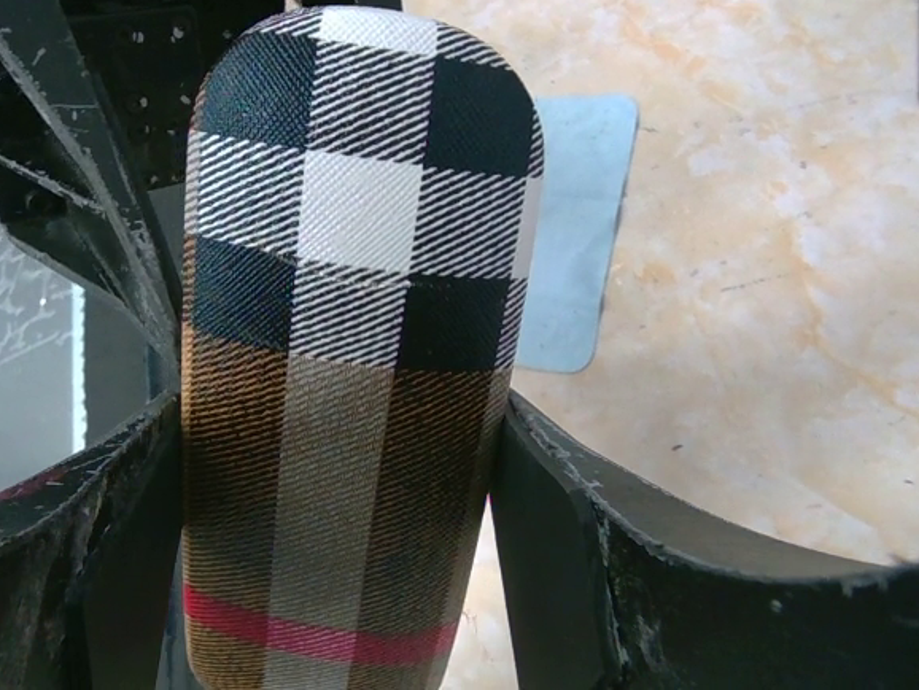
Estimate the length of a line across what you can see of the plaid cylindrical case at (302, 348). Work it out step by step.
Real size ≈ 5.7 cm
Endpoints: (183, 343), (512, 357)
Size in the image = √((512 − 183)² + (357 − 343)²) = 329 px
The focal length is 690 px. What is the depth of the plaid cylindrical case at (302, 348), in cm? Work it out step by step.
Distance from the camera = focal length × real size ÷ size in the image = 690 × 5.7 ÷ 329 = 12.0 cm
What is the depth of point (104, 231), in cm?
15.7
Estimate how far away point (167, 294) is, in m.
0.14
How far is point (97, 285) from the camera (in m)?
0.16
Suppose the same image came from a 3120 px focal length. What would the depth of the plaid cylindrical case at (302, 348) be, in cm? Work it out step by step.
Distance from the camera = focal length × real size ÷ size in the image = 3120 × 5.7 ÷ 329 = 54.1 cm
